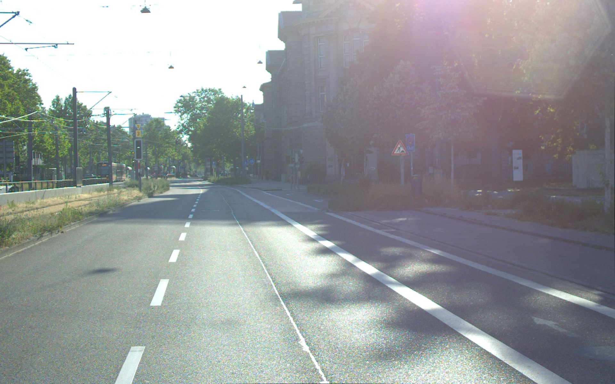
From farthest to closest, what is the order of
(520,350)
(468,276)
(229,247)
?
(229,247) → (468,276) → (520,350)

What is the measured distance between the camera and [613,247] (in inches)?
787

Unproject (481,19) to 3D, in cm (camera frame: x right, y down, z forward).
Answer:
(900, -856, 5613)

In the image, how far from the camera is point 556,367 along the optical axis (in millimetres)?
8704

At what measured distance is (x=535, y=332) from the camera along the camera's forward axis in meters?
10.6

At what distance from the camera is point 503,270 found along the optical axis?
1693cm

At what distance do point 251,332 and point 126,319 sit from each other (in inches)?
63.0

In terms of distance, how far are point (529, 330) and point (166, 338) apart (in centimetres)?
352

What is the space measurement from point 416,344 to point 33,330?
3679 millimetres

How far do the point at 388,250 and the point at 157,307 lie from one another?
8988mm

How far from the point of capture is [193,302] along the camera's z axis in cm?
1265

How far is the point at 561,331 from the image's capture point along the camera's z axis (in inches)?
418

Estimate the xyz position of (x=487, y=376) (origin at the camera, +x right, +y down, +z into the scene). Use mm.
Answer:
(1383, 1422, 8324)

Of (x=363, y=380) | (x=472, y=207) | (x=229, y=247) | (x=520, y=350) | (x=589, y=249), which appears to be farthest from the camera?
(x=472, y=207)

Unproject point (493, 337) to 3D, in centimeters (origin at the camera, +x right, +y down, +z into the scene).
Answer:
(174, 138, 1016)

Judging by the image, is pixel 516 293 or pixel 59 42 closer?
pixel 516 293

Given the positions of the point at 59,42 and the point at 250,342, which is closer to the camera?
the point at 250,342

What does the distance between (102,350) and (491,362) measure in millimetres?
3239

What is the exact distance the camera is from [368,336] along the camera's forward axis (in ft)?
33.6

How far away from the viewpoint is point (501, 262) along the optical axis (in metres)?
18.2

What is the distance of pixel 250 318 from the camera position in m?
11.6

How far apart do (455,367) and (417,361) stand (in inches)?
13.6
